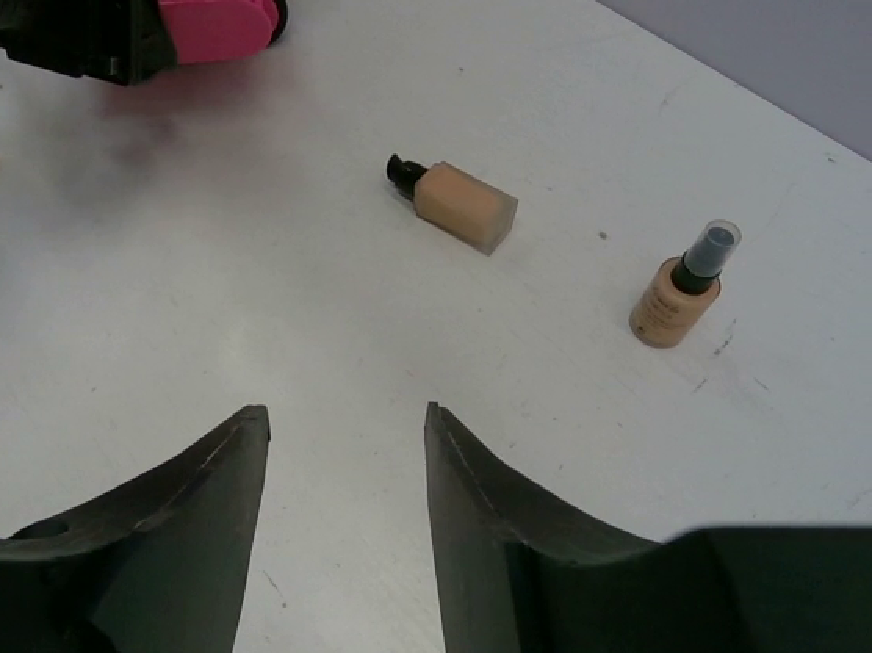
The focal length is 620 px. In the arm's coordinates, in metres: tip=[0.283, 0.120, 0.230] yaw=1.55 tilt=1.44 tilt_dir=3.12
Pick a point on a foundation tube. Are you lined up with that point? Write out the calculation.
Foundation tube: at (457, 204)
Going straight down, the gripper lands at: (359, 589)
Offset right in the image ≈ 0.064 m
Offset up in the image ≈ 0.247 m
Image right, in the arm's axes = (cos(yaw), sin(yaw)) = (cos(1.55), sin(1.55)) = (0.021, 1.000)
Image up, in the arm's axes = (-sin(yaw), cos(yaw)) = (-1.000, 0.021)
Move = offset right × image right + offset up × image up = 0.064 × (0.021, 1.000) + 0.247 × (-1.000, 0.021) = (-0.246, 0.069) m
Target = tip + move = (0.283, 0.120) + (-0.246, 0.069) = (0.037, 0.189) m
Length of the move = √((-0.246)² + 0.069²) = 0.255 m
Lined up (within 0.02 m)? 0.255 ≥ 0.02, so no
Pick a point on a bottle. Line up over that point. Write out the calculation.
Bottle: at (683, 288)
Going straight down, the gripper lands at: (359, 589)
Offset right in the image ≈ 0.188 m
Offset up in the image ≈ 0.157 m
Image right, in the arm's axes = (cos(yaw), sin(yaw)) = (cos(1.55), sin(1.55)) = (0.021, 1.000)
Image up, in the arm's axes = (-sin(yaw), cos(yaw)) = (-1.000, 0.021)
Move = offset right × image right + offset up × image up = 0.188 × (0.021, 1.000) + 0.157 × (-1.000, 0.021) = (-0.153, 0.191) m
Target = tip + move = (0.283, 0.120) + (-0.153, 0.191) = (0.130, 0.311) m
Length of the move = √((-0.153)² + 0.191²) = 0.245 m
Lined up before the move (within 0.02 m)? 0.245 ≥ 0.02, so no
